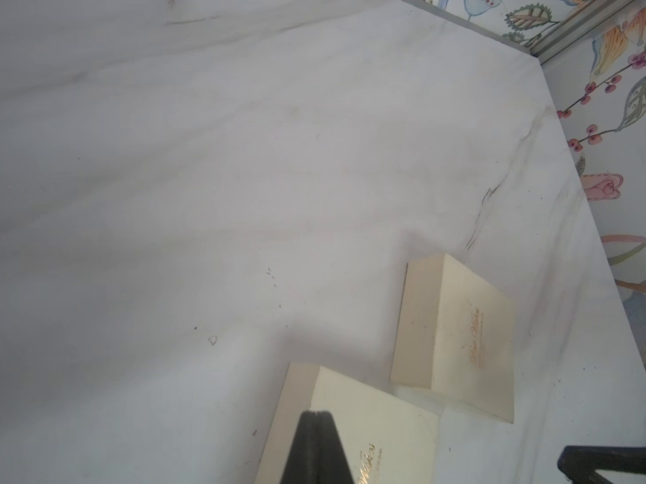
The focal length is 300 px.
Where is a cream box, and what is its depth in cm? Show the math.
Pixel: (452, 361)
Edge pixels: (450, 403), (471, 270)
Size in the image = √((471 - 450)² + (403 - 270)²) = 135 px
Physical size ≈ 9.3 cm
Depth = focal length × physical size / size in the image = 300 × 9.3 / 135 = 20.7 cm
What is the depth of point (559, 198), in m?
0.437
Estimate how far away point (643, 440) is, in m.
0.410
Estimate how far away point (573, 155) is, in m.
0.557
